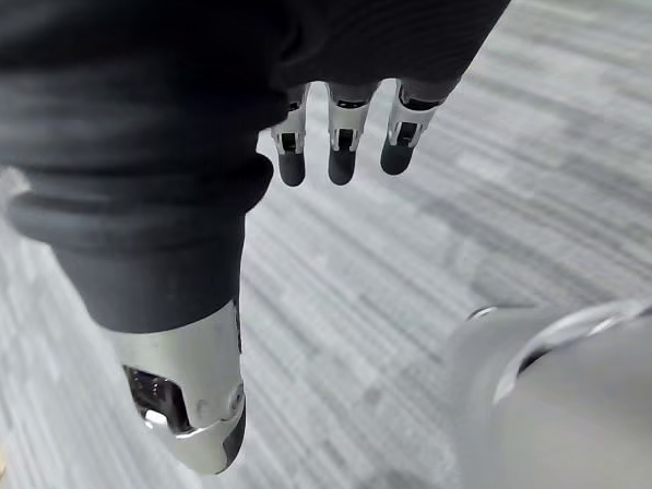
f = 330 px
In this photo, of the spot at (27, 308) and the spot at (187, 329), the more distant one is the spot at (27, 308).
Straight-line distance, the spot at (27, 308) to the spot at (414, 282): 115.6 centimeters.
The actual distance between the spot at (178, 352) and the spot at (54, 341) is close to 113.0 centimeters.
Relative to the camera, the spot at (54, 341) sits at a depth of 88.7 centimeters.
